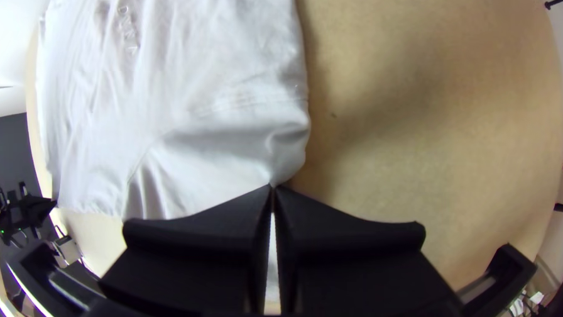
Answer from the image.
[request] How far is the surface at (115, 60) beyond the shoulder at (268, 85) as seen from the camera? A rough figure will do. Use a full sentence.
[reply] With the shoulder at (268, 85) set to zero depth, the surface at (115, 60) sits at 3 cm.
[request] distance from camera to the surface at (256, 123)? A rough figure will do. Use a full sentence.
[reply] The surface at (256, 123) is at a depth of 13 cm.
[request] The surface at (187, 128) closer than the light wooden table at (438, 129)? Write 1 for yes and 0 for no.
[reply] 0
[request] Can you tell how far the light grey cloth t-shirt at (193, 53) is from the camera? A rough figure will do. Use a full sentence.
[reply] In this image, the depth of the light grey cloth t-shirt at (193, 53) is roughly 13 cm.
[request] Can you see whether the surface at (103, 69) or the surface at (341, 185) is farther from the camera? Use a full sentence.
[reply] From the camera's viewpoint, the farther of the surface at (103, 69) and the surface at (341, 185) is the surface at (103, 69).
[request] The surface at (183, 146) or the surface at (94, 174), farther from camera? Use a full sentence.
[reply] As for the surface at (183, 146) and the surface at (94, 174), the farther away is the surface at (94, 174).
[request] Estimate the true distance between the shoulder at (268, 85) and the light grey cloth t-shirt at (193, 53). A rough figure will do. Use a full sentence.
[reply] The shoulder at (268, 85) and the light grey cloth t-shirt at (193, 53) sit about 7 cm from each other.
